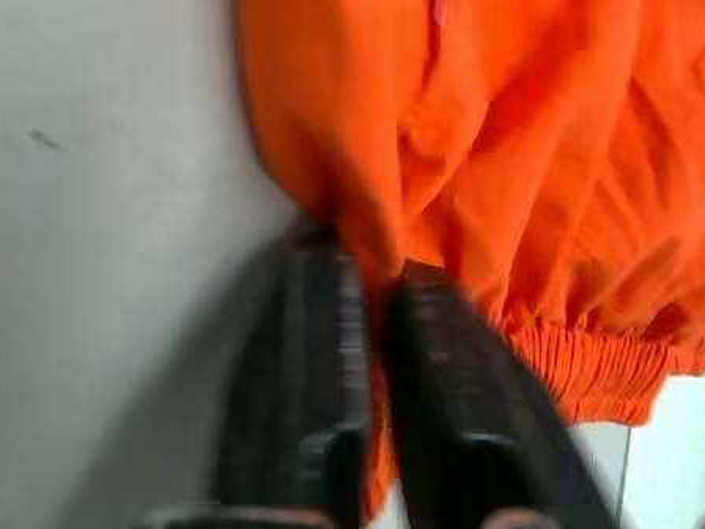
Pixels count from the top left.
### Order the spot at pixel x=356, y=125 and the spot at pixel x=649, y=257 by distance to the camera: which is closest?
spot at pixel x=356, y=125

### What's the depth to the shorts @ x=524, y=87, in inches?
3.9

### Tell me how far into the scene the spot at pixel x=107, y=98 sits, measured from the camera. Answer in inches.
2.7

